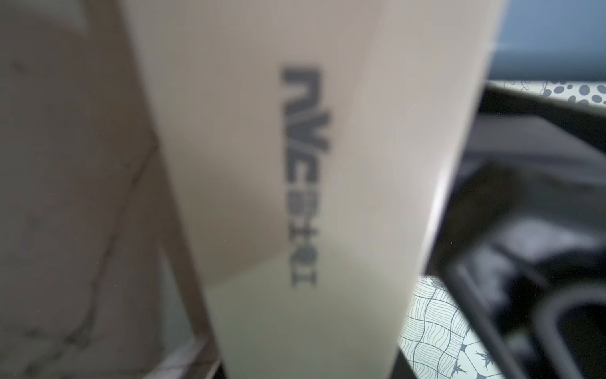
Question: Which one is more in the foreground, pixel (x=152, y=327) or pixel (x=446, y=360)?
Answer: Pixel (x=152, y=327).

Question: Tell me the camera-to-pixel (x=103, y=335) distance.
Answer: Around 2.0 inches.

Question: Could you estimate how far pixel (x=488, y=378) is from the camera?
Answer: Around 24.9 inches.

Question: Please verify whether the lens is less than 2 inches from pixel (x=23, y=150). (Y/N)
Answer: Y.

